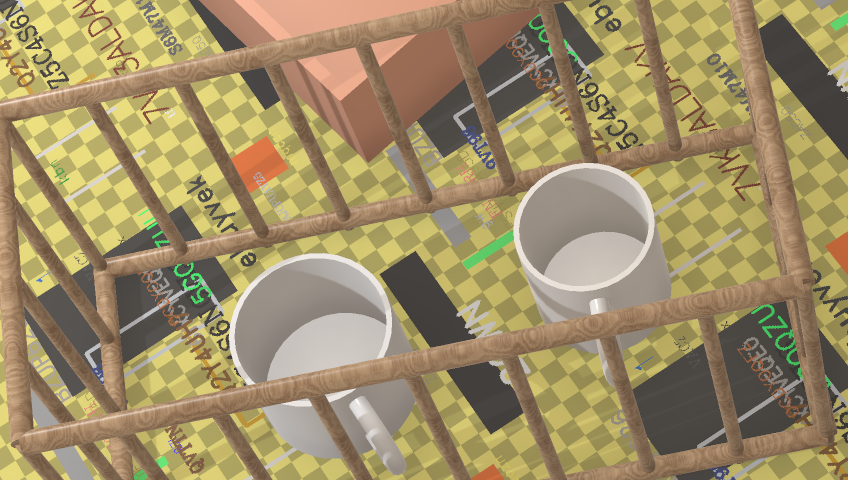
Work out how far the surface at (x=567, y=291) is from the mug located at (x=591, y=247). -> Around 0.10 meters.
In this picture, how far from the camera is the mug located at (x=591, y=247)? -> Around 1.55 meters.
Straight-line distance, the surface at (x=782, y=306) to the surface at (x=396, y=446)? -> Around 0.22 meters.
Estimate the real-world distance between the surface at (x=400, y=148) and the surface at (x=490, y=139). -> Around 0.05 meters.
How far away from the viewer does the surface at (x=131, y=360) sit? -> Around 1.57 meters.
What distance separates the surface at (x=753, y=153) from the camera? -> Around 1.56 meters.
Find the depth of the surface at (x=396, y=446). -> Around 1.46 meters.
